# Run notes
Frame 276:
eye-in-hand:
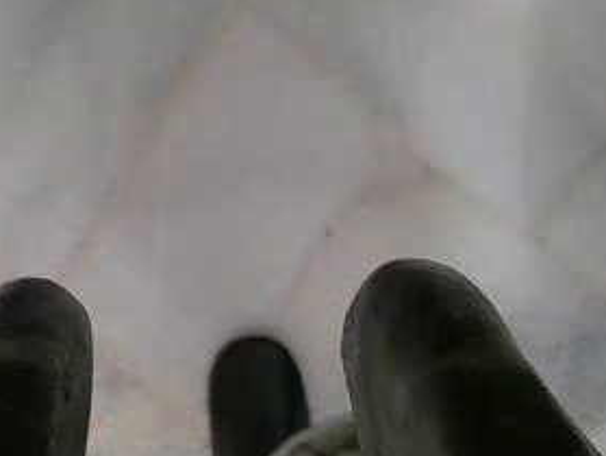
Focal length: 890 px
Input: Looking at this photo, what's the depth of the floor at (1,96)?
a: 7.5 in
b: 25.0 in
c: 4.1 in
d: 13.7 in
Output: b
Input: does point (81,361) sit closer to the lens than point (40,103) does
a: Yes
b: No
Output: a
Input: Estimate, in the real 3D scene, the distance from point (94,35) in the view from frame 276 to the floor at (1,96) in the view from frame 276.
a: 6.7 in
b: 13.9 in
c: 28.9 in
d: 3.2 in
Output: d
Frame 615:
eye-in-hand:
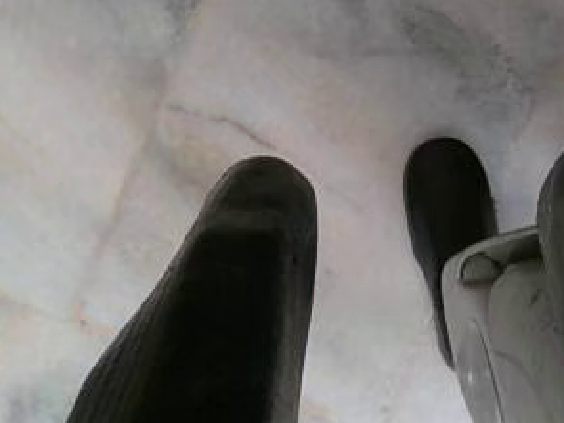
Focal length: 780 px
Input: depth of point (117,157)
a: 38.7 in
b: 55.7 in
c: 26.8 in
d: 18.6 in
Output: c
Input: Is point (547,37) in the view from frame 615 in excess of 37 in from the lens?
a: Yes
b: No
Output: b
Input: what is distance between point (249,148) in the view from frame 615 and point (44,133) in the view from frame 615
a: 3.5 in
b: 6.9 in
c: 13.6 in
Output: b
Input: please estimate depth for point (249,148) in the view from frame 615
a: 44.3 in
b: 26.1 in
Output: b
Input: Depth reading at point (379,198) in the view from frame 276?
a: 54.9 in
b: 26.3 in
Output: b
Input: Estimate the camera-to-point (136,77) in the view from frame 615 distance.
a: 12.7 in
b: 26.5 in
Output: b
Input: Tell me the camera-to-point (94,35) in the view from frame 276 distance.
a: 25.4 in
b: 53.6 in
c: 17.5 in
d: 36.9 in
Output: a
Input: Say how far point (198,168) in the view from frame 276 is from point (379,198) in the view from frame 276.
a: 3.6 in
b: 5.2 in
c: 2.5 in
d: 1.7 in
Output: b
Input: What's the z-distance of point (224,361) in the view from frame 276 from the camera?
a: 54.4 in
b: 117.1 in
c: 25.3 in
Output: c
